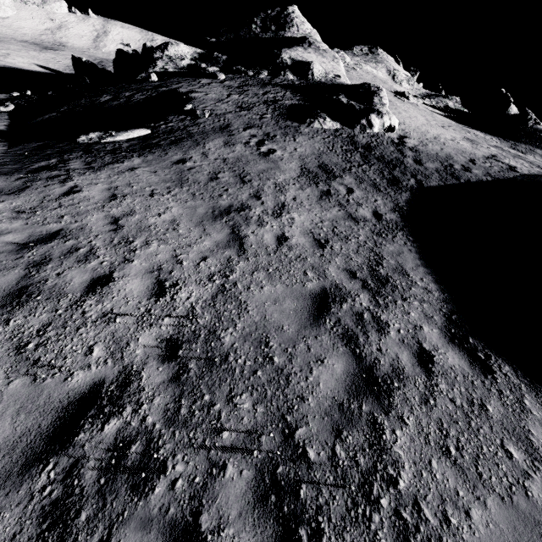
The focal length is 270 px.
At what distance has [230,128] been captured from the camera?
1447 cm

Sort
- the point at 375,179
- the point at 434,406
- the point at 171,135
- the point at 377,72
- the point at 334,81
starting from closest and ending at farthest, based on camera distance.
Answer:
the point at 434,406
the point at 375,179
the point at 171,135
the point at 334,81
the point at 377,72

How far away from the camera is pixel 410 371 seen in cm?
432

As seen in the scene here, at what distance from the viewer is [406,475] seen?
3.16 metres

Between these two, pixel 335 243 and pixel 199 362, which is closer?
pixel 199 362

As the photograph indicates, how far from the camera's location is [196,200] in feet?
26.6

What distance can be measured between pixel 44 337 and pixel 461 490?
18.9 feet

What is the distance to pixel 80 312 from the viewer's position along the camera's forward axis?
4363 mm

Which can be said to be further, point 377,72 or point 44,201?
point 377,72

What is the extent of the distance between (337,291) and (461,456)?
312 cm

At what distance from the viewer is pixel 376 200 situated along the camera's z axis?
10.2 m

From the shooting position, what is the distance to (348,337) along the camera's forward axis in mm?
4711

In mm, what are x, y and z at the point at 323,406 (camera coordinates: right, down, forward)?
(711, 1844, 3699)

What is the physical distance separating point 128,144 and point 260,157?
561 centimetres

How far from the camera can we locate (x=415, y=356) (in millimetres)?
4566

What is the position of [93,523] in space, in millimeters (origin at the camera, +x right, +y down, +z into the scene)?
(-1733, 2469, 2646)

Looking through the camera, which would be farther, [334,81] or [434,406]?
[334,81]

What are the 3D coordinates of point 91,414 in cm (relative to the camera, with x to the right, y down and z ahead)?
(-220, 176, 333)

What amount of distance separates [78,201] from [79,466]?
20.8 feet

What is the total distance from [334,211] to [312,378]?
623cm

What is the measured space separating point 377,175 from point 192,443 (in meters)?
12.4

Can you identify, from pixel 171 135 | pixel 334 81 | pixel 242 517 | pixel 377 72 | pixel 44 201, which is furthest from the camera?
pixel 377 72

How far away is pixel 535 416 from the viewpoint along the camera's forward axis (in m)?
4.00
